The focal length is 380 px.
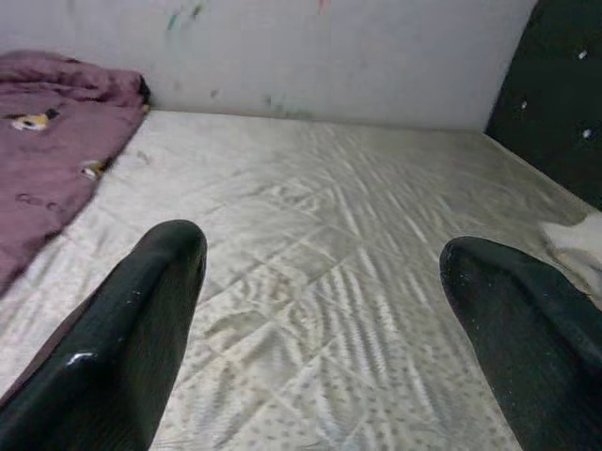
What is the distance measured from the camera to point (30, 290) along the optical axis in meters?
0.563

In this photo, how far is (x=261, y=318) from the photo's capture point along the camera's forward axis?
1.869 feet

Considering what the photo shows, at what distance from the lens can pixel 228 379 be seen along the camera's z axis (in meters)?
0.480

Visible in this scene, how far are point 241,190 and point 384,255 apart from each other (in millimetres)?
360

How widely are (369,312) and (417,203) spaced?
0.421 metres

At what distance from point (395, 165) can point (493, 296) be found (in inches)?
42.49

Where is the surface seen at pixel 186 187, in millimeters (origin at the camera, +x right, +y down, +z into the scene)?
(-264, -82, 866)

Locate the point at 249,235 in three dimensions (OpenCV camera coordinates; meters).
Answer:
(-0.103, 0.023, 0.741)

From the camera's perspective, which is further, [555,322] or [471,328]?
[471,328]

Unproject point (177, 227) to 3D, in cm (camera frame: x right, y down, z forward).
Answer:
(-3.1, 0.1, 9.3)

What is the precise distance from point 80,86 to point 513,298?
1331mm

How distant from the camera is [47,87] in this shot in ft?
3.660

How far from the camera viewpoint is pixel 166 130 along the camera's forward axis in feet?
3.692

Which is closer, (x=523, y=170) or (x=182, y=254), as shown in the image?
(x=182, y=254)

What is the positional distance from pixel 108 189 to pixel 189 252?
0.836 meters

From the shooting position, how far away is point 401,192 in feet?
3.197

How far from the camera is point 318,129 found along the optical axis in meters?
1.296

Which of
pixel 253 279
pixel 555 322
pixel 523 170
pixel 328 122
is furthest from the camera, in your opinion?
pixel 328 122

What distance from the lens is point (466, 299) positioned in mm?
91

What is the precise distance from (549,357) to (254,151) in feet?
3.441

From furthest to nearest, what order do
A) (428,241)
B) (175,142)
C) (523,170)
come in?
(523,170) > (175,142) > (428,241)

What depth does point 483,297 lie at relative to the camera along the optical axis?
0.083m

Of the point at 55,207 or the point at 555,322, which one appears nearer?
the point at 555,322
